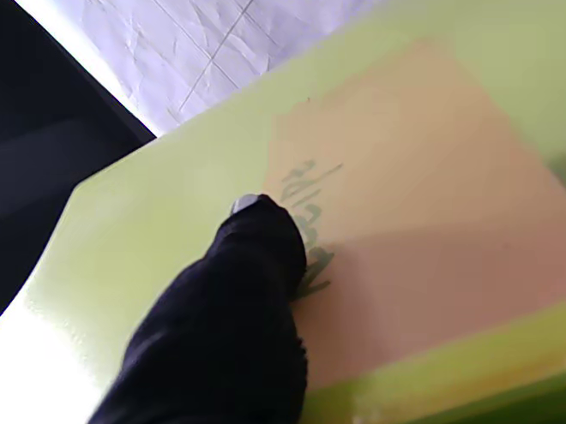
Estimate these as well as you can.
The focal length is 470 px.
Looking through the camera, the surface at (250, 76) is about 72.0 centimeters away.
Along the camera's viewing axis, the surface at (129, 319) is 16.5 centimeters out.
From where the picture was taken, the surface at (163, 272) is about 17.5 centimeters away.
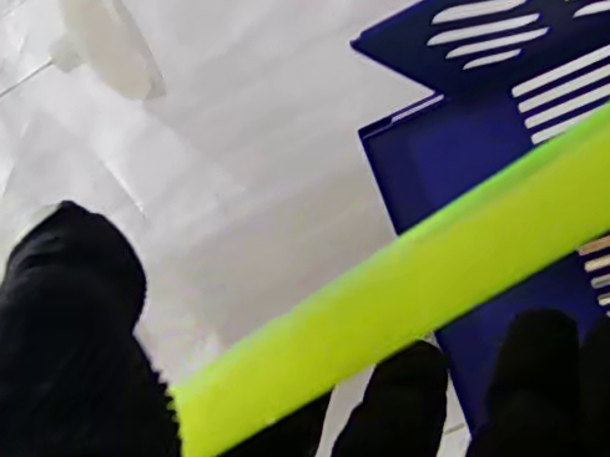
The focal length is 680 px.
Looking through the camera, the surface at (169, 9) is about 59.6 centimeters away.
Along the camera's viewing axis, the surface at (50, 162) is 68.3 centimeters out.
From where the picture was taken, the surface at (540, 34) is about 25.4 centimeters away.
